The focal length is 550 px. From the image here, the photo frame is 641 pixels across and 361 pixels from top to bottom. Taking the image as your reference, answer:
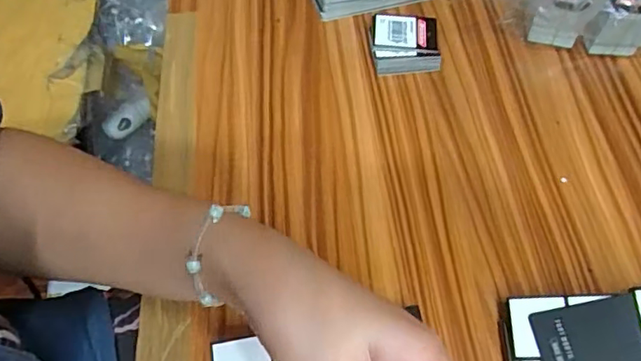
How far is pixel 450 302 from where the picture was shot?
1.125 feet

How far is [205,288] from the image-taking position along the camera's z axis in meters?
0.26

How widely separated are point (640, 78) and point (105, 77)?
44.2cm

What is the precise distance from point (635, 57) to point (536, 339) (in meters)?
0.28

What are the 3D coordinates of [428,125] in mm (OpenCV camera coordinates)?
(83, -42, 420)

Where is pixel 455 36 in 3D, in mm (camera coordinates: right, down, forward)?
(115, -123, 463)

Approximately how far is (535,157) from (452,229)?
3.72 inches

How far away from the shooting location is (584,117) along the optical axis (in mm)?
437

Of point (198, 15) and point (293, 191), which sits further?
point (198, 15)

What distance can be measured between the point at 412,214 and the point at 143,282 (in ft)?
0.60

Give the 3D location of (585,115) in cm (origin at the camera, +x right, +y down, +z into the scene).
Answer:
(21.4, -5.3, 43.8)

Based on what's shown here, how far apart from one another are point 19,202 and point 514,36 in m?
0.39

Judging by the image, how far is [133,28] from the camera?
50.8cm

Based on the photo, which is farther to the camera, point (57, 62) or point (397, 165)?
point (57, 62)

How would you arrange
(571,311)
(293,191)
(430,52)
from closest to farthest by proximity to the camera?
1. (571,311)
2. (293,191)
3. (430,52)

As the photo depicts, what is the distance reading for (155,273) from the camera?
268mm

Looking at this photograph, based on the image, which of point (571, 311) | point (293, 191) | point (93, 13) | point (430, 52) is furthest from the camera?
point (93, 13)

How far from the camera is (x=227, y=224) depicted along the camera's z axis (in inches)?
9.99

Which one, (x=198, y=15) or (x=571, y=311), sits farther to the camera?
(x=198, y=15)

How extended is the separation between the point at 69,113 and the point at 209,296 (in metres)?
0.23

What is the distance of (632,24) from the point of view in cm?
42.5

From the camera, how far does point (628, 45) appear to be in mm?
452

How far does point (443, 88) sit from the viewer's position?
1.449ft
